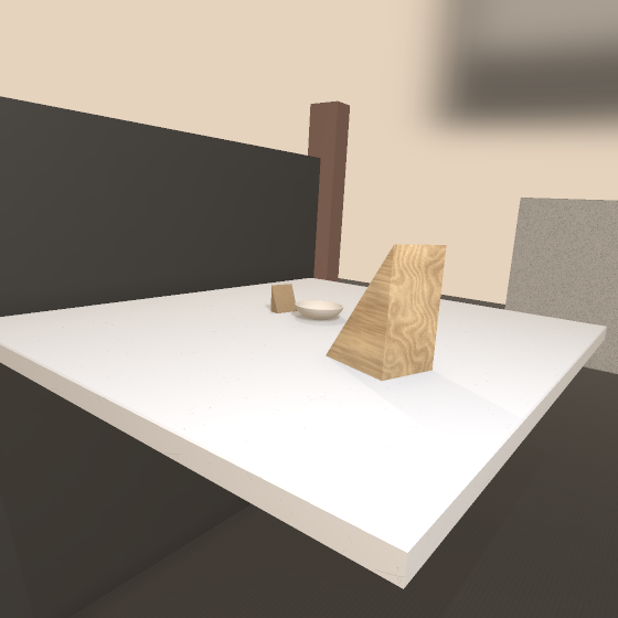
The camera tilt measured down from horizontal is 12 degrees.
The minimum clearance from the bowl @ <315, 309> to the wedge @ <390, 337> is 0.159 metres.
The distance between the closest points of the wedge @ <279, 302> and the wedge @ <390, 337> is 0.260 metres.
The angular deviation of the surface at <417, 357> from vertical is 0 degrees.
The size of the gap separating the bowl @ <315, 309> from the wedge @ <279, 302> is 0.027 metres.
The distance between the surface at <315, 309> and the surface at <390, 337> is 0.299 metres.
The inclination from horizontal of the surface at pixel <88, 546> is 90 degrees.
